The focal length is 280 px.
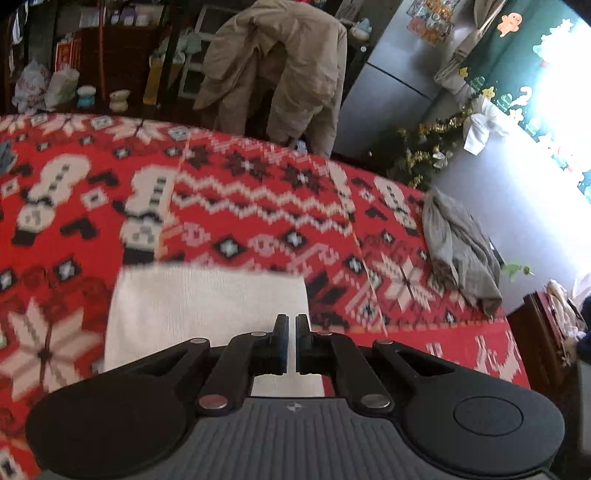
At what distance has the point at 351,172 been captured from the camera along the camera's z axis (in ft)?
1.49

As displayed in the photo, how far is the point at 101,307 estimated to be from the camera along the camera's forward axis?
171 millimetres

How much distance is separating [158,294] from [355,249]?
0.24m

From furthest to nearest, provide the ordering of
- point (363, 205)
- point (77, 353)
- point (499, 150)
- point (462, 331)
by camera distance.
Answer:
point (499, 150)
point (363, 205)
point (462, 331)
point (77, 353)

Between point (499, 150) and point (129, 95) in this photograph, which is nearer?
point (499, 150)

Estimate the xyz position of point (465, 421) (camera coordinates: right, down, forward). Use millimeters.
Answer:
(40, 38, 47)

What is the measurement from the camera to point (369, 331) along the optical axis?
0.853ft

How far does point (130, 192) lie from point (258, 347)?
0.24m

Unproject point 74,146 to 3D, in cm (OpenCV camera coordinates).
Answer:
(-28.8, -14.5, 24.7)

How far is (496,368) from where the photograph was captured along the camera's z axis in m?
0.30

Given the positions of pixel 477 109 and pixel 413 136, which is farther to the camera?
pixel 413 136

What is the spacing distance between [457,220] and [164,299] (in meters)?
0.47

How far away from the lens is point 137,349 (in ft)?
0.42

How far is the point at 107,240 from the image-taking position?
0.675ft

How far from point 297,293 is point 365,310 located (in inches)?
4.28

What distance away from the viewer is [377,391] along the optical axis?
63 millimetres

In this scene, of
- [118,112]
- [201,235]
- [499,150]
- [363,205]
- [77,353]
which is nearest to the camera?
[77,353]

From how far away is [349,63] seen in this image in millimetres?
1156

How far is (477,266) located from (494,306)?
0.236ft

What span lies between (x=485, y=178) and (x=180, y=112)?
1.65 meters

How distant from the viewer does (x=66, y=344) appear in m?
0.14

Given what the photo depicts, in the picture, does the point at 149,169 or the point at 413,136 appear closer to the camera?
the point at 149,169

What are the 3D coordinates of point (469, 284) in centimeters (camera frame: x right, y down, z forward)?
(26.6, 4.2, 35.9)
